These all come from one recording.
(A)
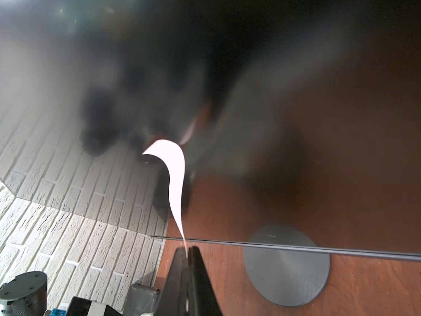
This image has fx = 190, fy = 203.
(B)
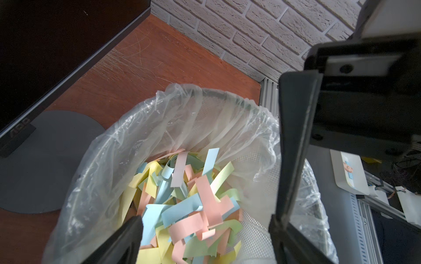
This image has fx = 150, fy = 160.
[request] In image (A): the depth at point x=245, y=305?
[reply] Approx. 46 centimeters
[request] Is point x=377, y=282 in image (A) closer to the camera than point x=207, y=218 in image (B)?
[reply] No
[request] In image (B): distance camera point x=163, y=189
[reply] Approx. 23 centimeters
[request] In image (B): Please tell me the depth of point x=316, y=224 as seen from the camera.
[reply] Approx. 16 centimeters
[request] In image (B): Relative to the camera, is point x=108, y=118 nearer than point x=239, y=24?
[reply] Yes
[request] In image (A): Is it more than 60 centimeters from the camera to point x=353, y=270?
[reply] No
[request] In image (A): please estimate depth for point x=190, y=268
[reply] Approx. 8 centimeters
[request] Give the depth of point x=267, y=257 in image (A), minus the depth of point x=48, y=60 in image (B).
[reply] 30 centimeters
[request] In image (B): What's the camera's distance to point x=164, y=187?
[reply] Approx. 24 centimeters
